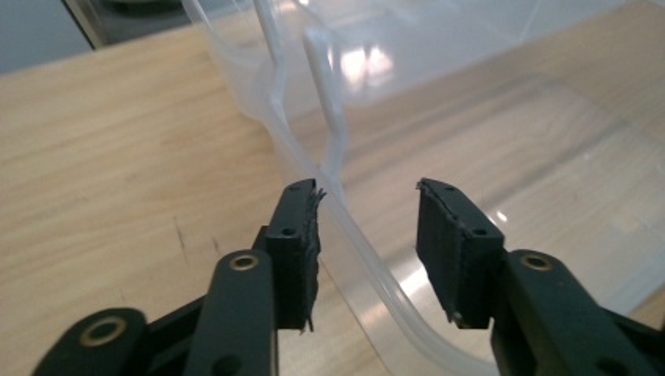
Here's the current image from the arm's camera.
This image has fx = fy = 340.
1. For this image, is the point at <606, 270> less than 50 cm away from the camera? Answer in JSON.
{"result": true}
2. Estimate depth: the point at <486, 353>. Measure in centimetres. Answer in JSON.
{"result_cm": 19.4}
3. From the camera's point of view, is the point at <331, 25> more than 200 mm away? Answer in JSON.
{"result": true}
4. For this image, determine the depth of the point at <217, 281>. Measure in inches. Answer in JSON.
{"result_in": 2.6}
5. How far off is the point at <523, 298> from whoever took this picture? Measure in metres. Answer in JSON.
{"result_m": 0.060}
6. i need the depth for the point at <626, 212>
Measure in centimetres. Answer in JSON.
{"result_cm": 25.0}
